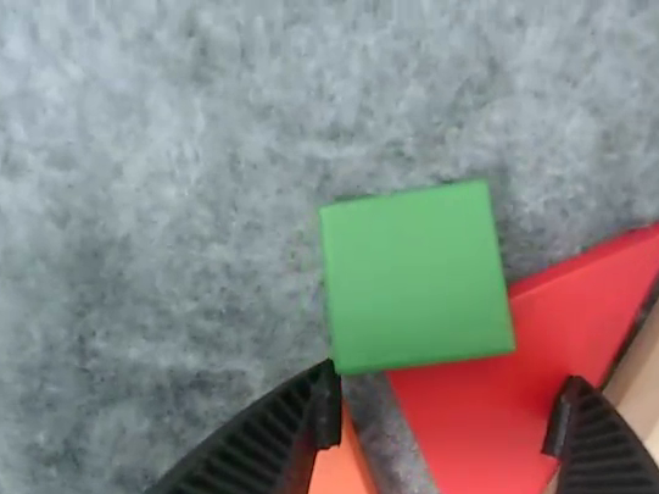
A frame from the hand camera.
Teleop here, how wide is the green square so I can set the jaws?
3.5cm
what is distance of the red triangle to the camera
12.2cm
